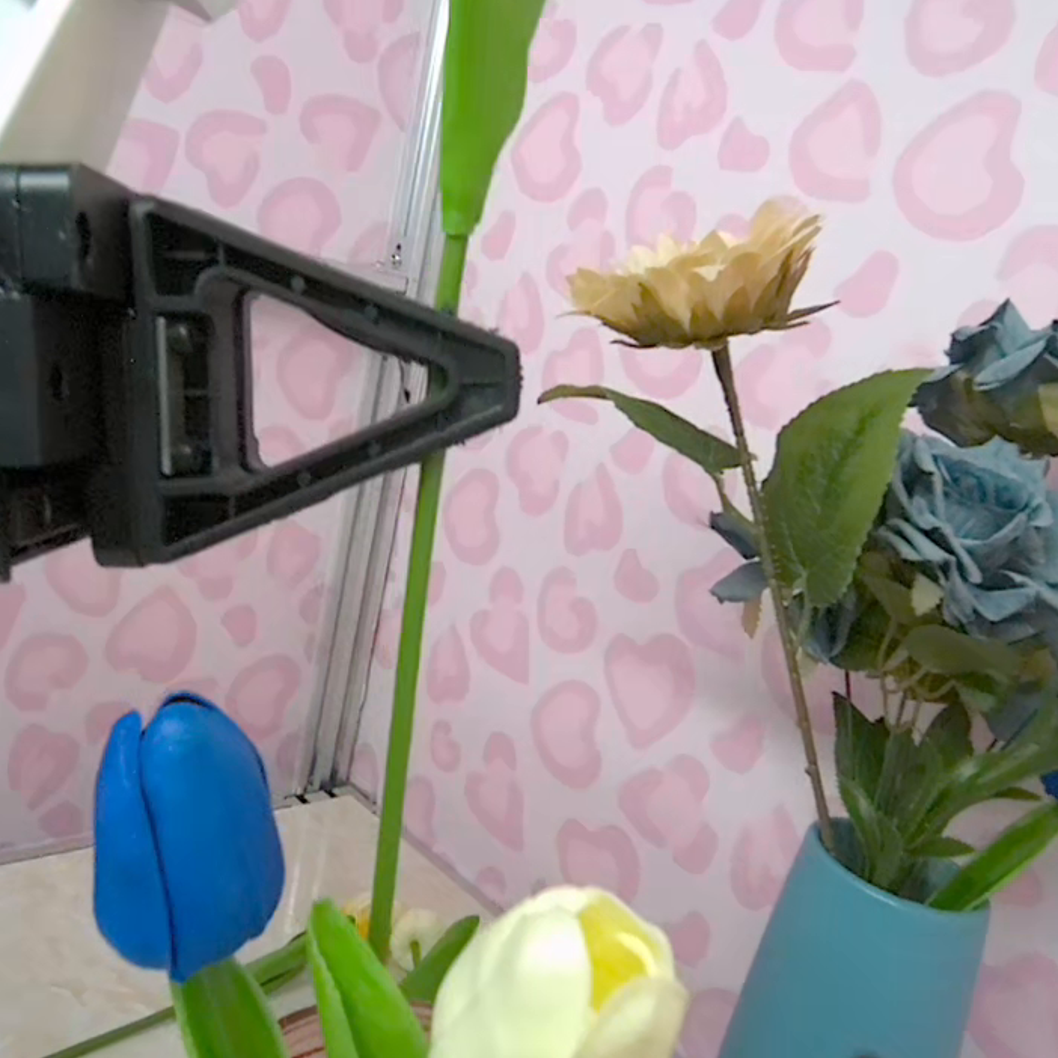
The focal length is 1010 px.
If tape were laid horizontally from the left edge of the picture, which would it reach only using more tape, the blue tulip located at (189, 847) or the blue vase?
(A) the blue vase
(B) the blue tulip
Answer: (A)
Which of the cream-white tulip located at (561, 1004) or the blue vase could the wrist camera touch with a shorter straight move?
(A) the cream-white tulip
(B) the blue vase
Answer: (A)
Would shoving the blue tulip located at (189, 847) leftward bring it closer to the middle of the picture?
(A) yes
(B) no
Answer: (B)
If two balls were rolled at equal speed straight from the camera, one to the blue vase and one to the blue tulip located at (189, 847), which object would be hit later, the blue tulip located at (189, 847) or the blue vase?
(A) the blue tulip
(B) the blue vase
Answer: (B)
In 'from the camera, the cream-white tulip located at (561, 1004) is on the ___ of the blue vase', which option is incorrect, left or right?
(A) left
(B) right
Answer: (B)
